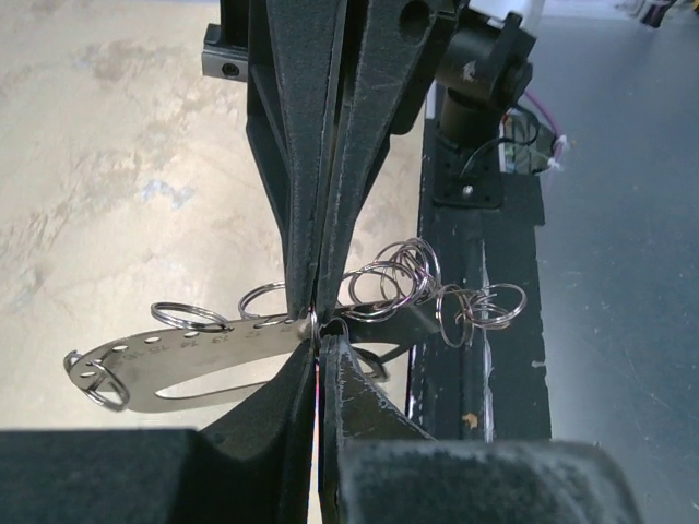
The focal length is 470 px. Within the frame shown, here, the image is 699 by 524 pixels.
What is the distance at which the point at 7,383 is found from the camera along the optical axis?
38.7cm

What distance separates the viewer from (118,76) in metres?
0.593

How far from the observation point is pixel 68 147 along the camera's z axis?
1.736 feet

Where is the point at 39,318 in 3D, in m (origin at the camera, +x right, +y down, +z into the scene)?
(-0.279, 0.051, 0.419)

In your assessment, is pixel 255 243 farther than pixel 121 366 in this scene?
Yes

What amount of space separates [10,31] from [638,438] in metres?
0.879

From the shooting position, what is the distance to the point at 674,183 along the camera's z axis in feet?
1.609

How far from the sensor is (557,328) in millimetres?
406

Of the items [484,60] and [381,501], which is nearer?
[381,501]

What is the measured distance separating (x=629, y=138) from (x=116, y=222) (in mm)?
565

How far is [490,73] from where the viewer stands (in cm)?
39.7

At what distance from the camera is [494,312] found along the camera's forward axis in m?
0.414

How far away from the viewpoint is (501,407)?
37.0 cm

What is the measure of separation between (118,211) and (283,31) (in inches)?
17.09

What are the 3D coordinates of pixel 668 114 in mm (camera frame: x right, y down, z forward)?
(377, -175, 547)

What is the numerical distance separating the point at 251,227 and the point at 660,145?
1.505 ft

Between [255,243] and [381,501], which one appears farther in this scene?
[255,243]
